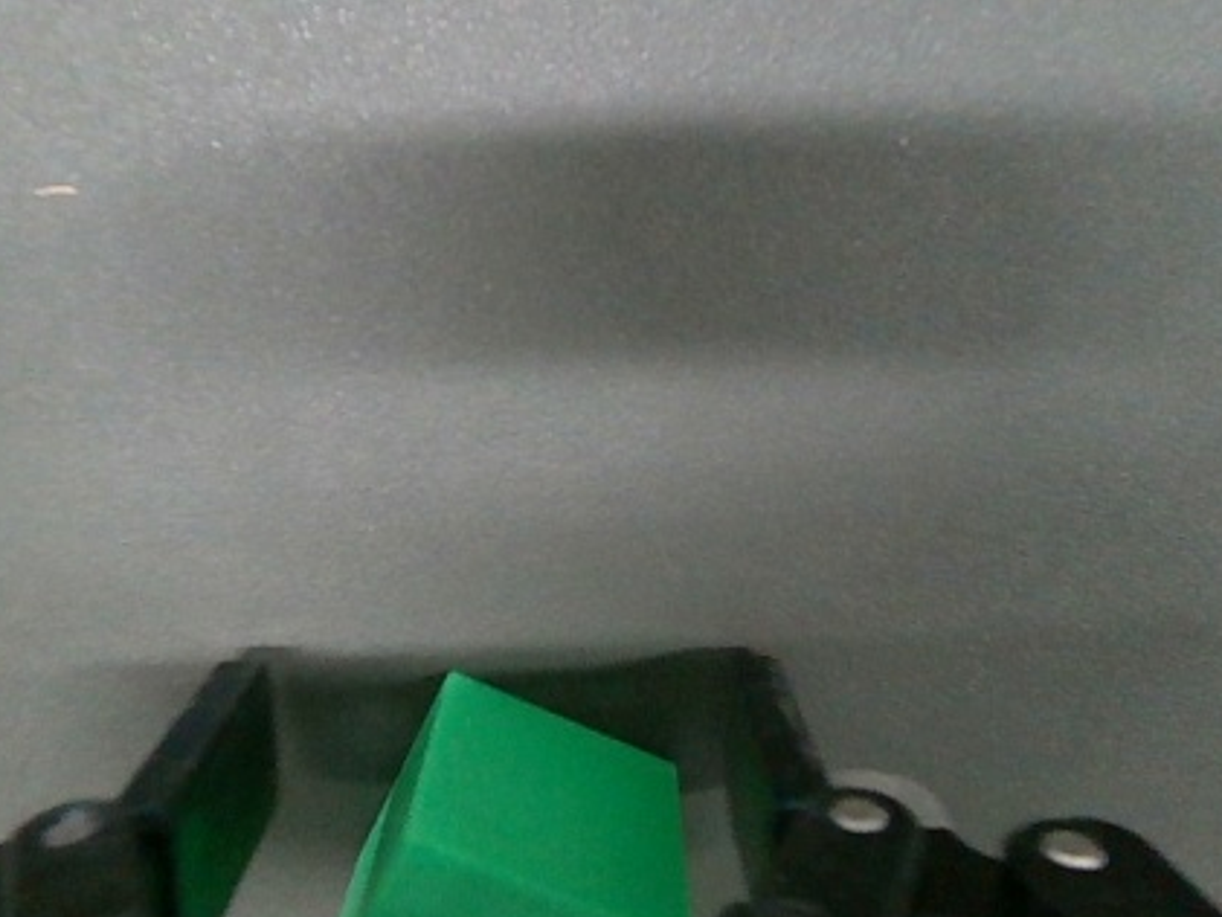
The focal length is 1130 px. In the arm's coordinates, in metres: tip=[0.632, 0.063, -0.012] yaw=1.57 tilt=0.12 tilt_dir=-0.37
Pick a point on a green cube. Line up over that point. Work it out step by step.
Green cube: at (509, 886)
Going straight down, the gripper lands at: (501, 759)
Offset right in the picture ≈ 0.005 m
Offset up in the picture ≈ 0.010 m (as if seen from straight overhead; perspective puts the point's pixel below the landing spot)
Picture right, in the arm's axes = (cos(yaw), sin(yaw)) = (cos(1.57), sin(1.57)) = (0.001, 1.000)
Picture up, in the arm's axes = (-sin(yaw), cos(yaw)) = (-1.000, 0.001)
Move = offset right · picture right + offset up · picture up = 0.005 · (0.001, 1.000) + 0.010 · (-1.000, 0.001) = (-0.010, 0.005) m
Goal = tip + move = (0.632, 0.063) + (-0.010, 0.005) = (0.622, 0.068) m
Distance to move = √((-0.010)² + 0.005²) = 0.011 m
Lined up before the move (within 0.02 m)? 0.011 < 0.02, so yes
